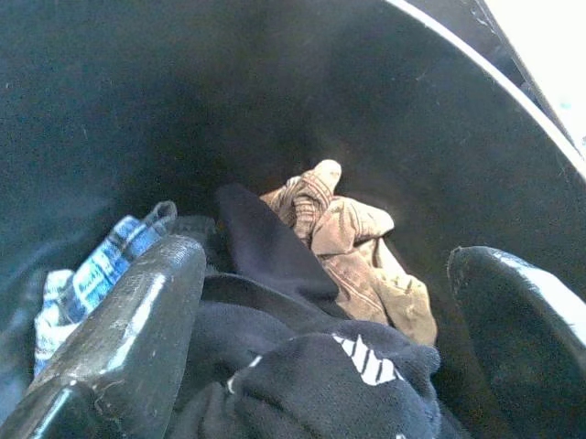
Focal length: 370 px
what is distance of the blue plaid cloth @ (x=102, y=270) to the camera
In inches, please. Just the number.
10.0

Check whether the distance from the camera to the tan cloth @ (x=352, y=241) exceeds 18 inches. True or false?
False.

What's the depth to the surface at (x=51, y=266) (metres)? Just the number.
0.241

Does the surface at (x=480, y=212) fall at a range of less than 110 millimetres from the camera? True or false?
False.

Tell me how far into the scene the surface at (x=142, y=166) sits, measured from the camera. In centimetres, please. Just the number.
27.4

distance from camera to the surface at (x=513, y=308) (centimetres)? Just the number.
7.7

